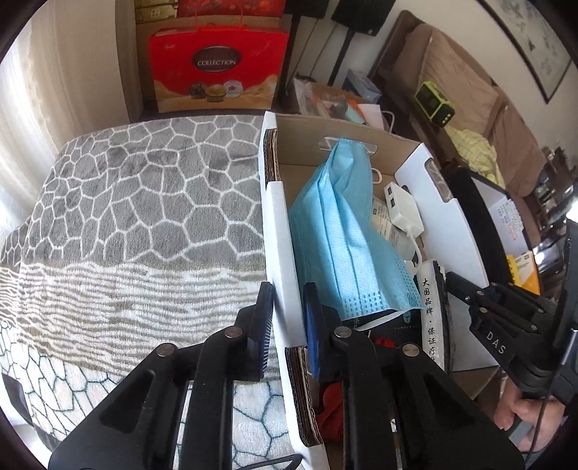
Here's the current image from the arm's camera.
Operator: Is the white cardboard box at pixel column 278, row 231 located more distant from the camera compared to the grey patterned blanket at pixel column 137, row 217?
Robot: Nope.
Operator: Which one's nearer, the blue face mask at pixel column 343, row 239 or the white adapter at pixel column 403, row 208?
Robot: blue face mask
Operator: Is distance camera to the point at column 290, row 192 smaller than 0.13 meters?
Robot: Nope.
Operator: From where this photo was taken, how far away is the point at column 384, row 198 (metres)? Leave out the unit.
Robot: 0.225
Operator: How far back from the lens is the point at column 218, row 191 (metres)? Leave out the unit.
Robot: 0.192
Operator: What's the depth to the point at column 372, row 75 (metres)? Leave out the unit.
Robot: 0.781
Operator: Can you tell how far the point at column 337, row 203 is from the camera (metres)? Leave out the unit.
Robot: 0.136
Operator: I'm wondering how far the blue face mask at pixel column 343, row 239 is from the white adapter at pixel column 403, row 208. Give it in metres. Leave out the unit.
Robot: 0.112
